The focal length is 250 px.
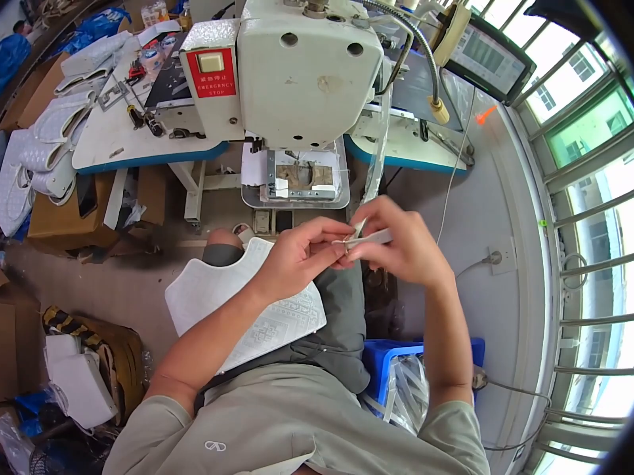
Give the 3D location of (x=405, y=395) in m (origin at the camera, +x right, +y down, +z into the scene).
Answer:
(0.226, 0.381, 0.481)

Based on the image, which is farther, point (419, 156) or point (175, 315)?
point (419, 156)

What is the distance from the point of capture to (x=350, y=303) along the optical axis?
0.561 metres

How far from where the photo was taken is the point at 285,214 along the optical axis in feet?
3.975

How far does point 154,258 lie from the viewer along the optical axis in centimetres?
99.3

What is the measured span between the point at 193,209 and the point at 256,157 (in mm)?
777

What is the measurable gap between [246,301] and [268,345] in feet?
0.577

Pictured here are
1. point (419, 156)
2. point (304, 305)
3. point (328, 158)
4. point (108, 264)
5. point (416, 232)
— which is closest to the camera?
point (416, 232)

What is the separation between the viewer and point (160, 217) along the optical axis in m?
0.930

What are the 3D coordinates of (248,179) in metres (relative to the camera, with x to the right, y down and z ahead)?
(-0.102, -0.087, 0.353)

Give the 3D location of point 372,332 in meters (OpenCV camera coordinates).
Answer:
(0.257, 0.424, 1.033)

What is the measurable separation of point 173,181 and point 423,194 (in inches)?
44.94

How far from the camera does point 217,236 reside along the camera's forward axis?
598 millimetres

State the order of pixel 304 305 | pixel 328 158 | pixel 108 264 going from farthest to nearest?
pixel 108 264 → pixel 304 305 → pixel 328 158

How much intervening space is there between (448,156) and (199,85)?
67.6 cm

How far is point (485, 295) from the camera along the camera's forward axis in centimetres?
55.4

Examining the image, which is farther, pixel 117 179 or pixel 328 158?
pixel 117 179

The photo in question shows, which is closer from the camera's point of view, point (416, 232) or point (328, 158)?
point (416, 232)

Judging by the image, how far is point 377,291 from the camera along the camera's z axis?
120.2cm

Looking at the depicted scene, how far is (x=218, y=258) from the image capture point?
0.549 m

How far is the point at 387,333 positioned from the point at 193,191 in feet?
3.575

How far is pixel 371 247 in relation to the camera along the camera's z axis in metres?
0.280

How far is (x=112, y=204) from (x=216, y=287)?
0.463m
